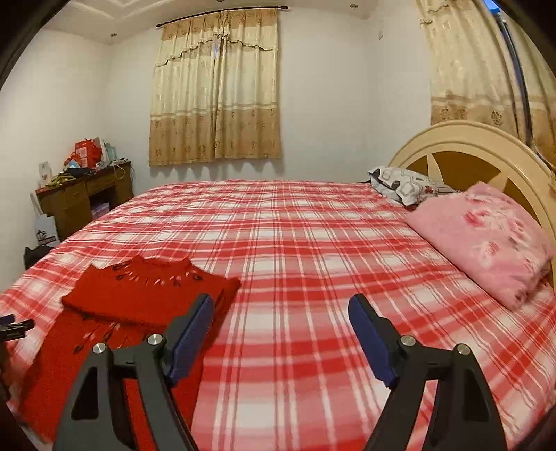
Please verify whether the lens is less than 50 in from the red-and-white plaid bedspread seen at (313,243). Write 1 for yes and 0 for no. 1
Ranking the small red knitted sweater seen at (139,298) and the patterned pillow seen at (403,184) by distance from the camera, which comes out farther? The patterned pillow
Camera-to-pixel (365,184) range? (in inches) 55.3 in
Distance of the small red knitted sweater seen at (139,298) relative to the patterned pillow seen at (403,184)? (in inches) 46.3 in
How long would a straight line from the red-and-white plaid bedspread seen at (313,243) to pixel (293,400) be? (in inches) 16.9 in
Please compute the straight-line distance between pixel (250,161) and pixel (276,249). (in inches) 72.5 in
